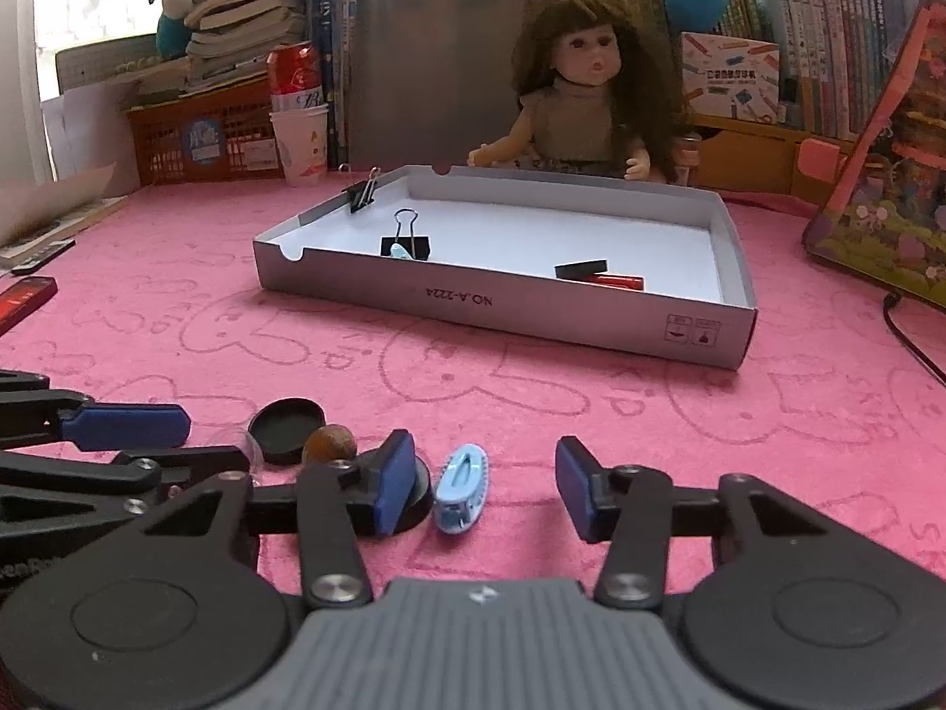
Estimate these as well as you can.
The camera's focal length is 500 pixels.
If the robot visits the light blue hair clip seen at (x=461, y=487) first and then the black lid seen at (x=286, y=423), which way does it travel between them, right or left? Left.
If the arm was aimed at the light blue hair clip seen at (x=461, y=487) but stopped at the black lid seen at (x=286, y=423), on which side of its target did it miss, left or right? Left.
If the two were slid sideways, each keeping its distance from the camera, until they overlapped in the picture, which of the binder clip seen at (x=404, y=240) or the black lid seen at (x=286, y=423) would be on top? The black lid.
